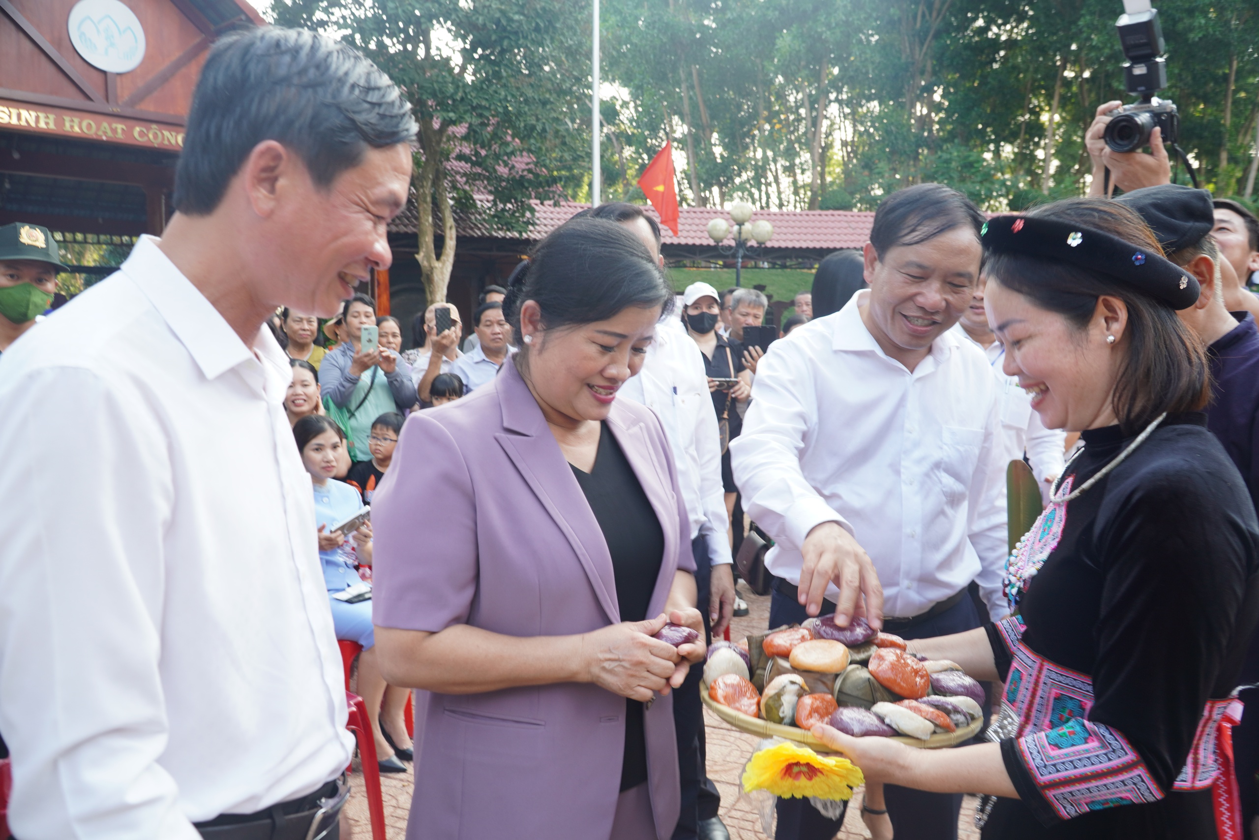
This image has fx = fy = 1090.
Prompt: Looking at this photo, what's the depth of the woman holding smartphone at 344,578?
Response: ~348.8 centimeters

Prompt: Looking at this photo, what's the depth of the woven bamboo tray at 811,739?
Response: ~154.8 centimeters

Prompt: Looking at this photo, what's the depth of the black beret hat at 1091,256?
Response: ~143.6 centimeters

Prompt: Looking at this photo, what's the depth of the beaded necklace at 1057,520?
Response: ~155.5 centimeters

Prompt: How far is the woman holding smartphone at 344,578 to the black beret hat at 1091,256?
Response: ~265.7 centimeters

